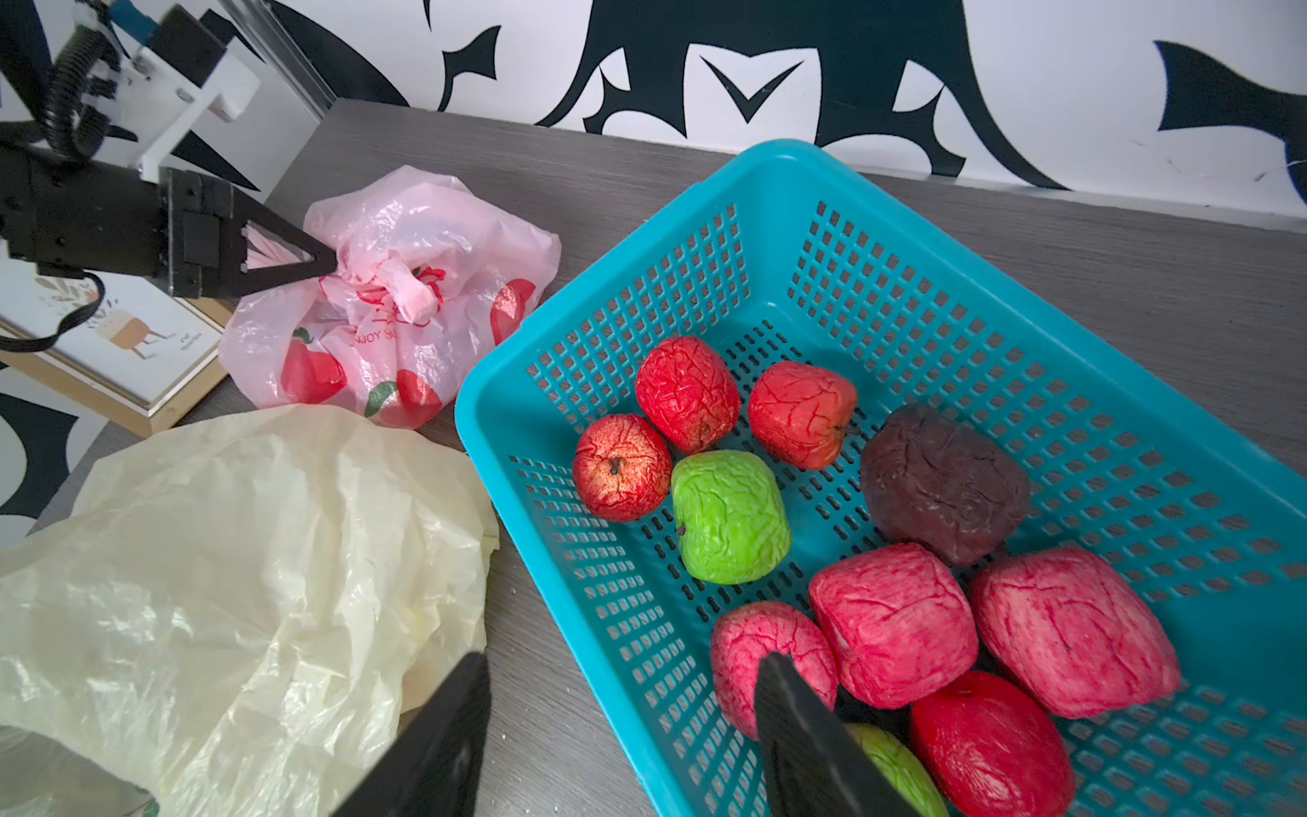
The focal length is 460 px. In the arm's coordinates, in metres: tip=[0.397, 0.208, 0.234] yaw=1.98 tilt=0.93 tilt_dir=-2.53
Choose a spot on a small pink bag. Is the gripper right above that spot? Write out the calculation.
Small pink bag: pixel (423, 233)
Where the gripper would land: (714, 655)
Error right in the image ≈ -0.192 m
Error up in the image ≈ 0.259 m
Image right, in the arm's axes = (cos(yaw), sin(yaw)) = (cos(1.98), sin(1.98)) = (-0.398, 0.917)
Image up, in the arm's axes = (-sin(yaw), cos(yaw)) = (-0.917, -0.398)
Move = error right × image right + error up × image up = -0.192 × (-0.398, 0.917) + 0.259 × (-0.917, -0.398) = (-0.161, -0.279) m
New position = tip + move = (0.397, 0.208) + (-0.161, -0.279) = (0.236, -0.071) m
Length of the move = √((-0.161)² + (-0.279)²) = 0.322 m
Lined up (within 0.02 m)? 0.322 ≥ 0.02, so no
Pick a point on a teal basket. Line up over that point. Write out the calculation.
Teal basket: pixel (777, 151)
Where the gripper would land: (714, 655)
Error right in the image ≈ 0.060 m
Error up in the image ≈ 0.254 m
Image right, in the arm's axes = (cos(yaw), sin(yaw)) = (cos(1.98), sin(1.98)) = (-0.398, 0.917)
Image up, in the arm's axes = (-sin(yaw), cos(yaw)) = (-0.917, -0.398)
Move = error right × image right + error up × image up = 0.060 × (-0.398, 0.917) + 0.254 × (-0.917, -0.398) = (-0.257, -0.046) m
New position = tip + move = (0.397, 0.208) + (-0.257, -0.046) = (0.140, 0.162) m
Length of the move = √((-0.257)² + (-0.046)²) = 0.261 m
Already lined up (within 0.02 m)? 0.261 ≥ 0.02, so no
